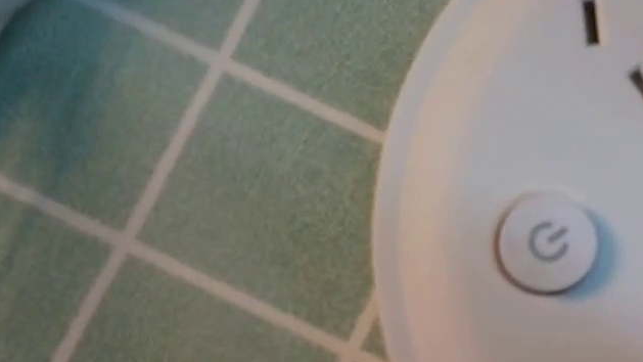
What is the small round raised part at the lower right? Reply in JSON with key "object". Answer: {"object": "power button"}
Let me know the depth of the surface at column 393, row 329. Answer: 14.5cm
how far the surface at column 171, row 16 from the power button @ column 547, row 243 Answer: 9.0cm
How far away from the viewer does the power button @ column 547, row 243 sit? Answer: 13.8cm
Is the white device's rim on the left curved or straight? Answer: The rim is curved.
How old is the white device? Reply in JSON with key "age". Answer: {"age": "can't tell from the photo"}
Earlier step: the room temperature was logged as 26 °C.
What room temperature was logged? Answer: 26 °C
